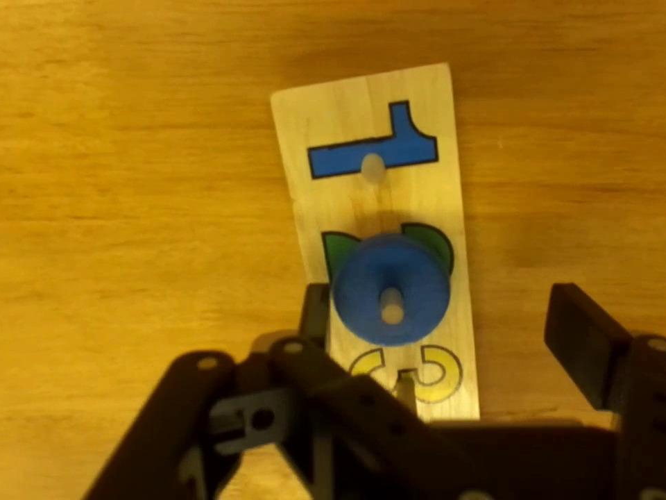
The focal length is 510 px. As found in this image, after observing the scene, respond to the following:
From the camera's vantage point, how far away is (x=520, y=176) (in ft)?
0.544

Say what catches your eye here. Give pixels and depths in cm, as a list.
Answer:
- blue disk (364, 295): 16.2 cm
- peg (392, 307): 15.5 cm

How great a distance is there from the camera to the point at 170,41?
159mm

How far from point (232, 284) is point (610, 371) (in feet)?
0.409

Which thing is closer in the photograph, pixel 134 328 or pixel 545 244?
pixel 545 244

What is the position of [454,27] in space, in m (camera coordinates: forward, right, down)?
(0.151, 0.036, -0.067)

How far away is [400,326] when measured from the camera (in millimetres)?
165

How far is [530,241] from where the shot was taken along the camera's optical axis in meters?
0.174

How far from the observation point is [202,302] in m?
0.191

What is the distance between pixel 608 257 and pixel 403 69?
9.6cm

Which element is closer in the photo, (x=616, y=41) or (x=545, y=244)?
(x=616, y=41)

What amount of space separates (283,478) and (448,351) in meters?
0.095

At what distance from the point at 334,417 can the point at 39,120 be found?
0.144 metres

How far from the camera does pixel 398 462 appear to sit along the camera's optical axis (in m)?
0.076

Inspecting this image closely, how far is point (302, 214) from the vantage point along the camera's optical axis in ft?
0.567

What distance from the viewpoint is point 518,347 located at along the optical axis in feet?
0.619

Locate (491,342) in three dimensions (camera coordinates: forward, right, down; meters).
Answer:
(0.189, 0.060, 0.035)
